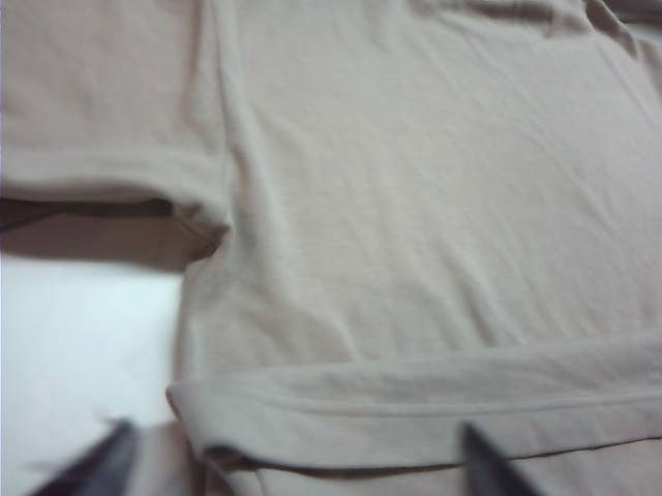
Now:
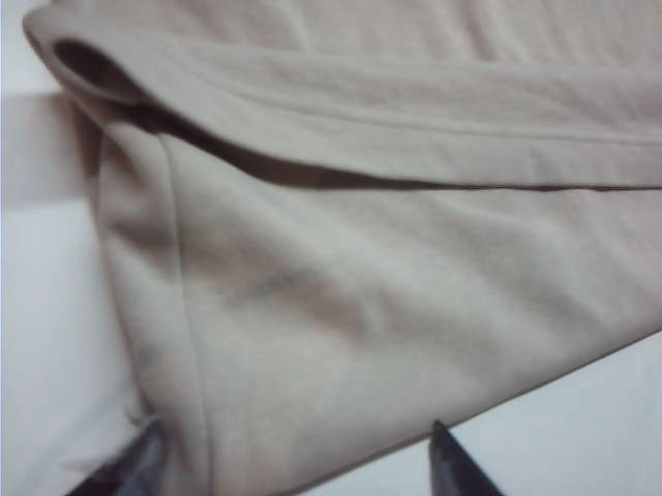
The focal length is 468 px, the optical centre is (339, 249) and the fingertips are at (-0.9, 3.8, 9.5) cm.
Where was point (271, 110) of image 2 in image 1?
[329, 416]
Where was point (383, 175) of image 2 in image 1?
[415, 464]
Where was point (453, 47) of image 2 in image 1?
[461, 333]
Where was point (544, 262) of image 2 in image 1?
out of view
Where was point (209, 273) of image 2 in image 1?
out of view
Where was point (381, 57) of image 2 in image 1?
[408, 354]
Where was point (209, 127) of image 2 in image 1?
[289, 462]
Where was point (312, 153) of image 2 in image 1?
[360, 455]
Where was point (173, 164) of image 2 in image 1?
[265, 493]
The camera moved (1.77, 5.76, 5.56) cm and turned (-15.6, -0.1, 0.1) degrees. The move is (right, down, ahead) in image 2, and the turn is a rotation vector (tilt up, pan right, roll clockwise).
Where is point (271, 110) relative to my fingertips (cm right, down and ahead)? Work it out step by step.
Match in image 1: (329, 416)
Lens distortion: small
Corrected for the turn = (329, 416) rotated by (15.6, 0.1, -0.1) degrees = (331, 282)
Parallax in y = 282 - 110 = 172 px
Pixels from centre = 282 - 249 = 33 px
Depth = (focal length * move down - pixels from centre * move ahead) / parallax = (468 * 5.76 - 33 * 5.56) / 172 = (2695.68 - 183.48) / 172 = 2512.2 / 172 = 14.6 cm
Right of the camera = (x - centre x) * depth / focal length = (271 - 339) * 14.6 / 468 = -2.1 cm
Down from the camera = (y - centre y) * depth / focal length = (110 - 249) * 14.6 / 468 = -4.3 cm
Offset = (right, down, depth) - fingertips = (-2.1, -4.3, 14.6) - (-0.9, 3.8, 9.5) = (-1.2, -8.1, 5.1) cm
Is that point where the fingertips would close? no
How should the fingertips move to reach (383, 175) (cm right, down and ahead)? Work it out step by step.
Match in image 1: (415, 464)
Lens distortion: small
Corrected for the turn = (415, 464) rotated by (15.6, 0.1, -0.1) degrees = (410, 324)
Parallax in y = 324 - 175 = 149 px
Pixels from centre = 324 - 249 = 75 px
Depth = (focal length * move down - pixels from centre * move ahead) / parallax = (468 * 5.76 - 75 * 5.56) / 149 = (2695.68 - 417) / 149 = 2278.68 / 149 = 15.3 cm
Right of the camera = (x - centre x) * depth / focal length = (383 - 339) * 15.3 / 468 = 1.4 cm
Down from the camera = (y - centre y) * depth / focal length = (175 - 249) * 15.3 / 468 = -2.4 cm
Offset = (right, down, depth) - fingertips = (1.4, -2.4, 15.3) - (-0.9, 3.8, 9.5) = (2.3, -6.2, 5.8) cm
Is that point where the fingertips would close? no
